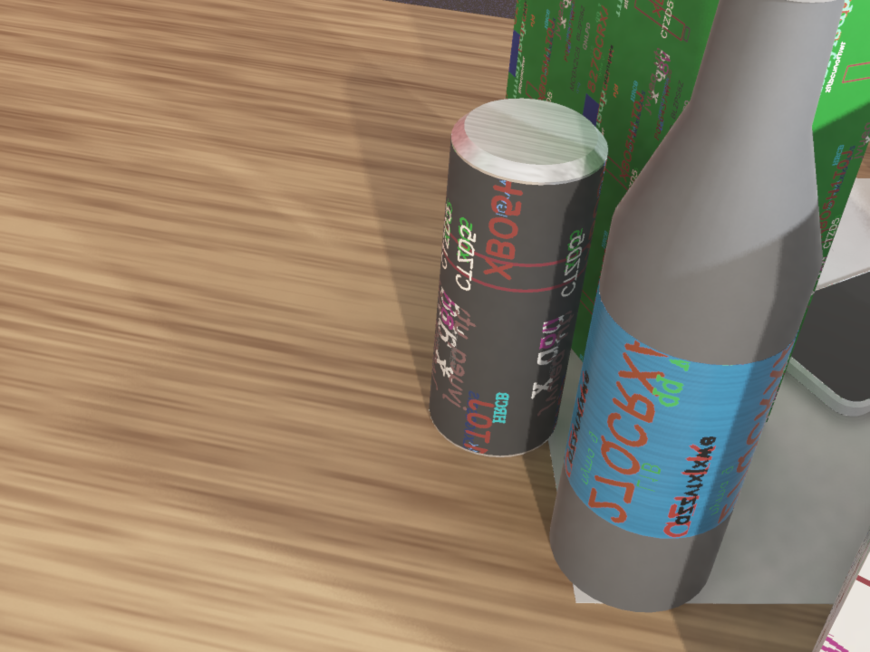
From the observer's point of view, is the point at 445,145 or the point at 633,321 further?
the point at 445,145

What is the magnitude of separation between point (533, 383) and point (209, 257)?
0.20 m

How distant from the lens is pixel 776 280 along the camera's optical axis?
0.929ft

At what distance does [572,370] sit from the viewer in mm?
467

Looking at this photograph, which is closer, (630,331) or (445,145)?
(630,331)

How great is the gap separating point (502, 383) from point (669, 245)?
0.12 metres

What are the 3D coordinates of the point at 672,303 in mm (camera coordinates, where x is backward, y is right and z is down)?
(-290, 65, -6)

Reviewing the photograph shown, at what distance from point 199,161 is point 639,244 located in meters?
0.35

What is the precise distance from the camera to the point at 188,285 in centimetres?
49.7

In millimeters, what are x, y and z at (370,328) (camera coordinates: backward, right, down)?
(-481, -29, 1)

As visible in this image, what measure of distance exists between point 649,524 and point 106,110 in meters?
0.42

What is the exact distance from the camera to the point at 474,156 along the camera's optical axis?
1.133ft

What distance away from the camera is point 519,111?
0.37m

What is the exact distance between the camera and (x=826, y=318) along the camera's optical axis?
494 millimetres

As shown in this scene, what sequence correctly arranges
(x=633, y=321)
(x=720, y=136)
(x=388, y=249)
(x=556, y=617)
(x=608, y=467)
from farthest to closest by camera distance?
(x=388, y=249) > (x=556, y=617) > (x=608, y=467) > (x=633, y=321) > (x=720, y=136)

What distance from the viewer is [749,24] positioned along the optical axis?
0.835 ft

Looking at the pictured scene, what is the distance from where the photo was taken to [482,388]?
15.62 inches

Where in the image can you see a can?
(512, 271)
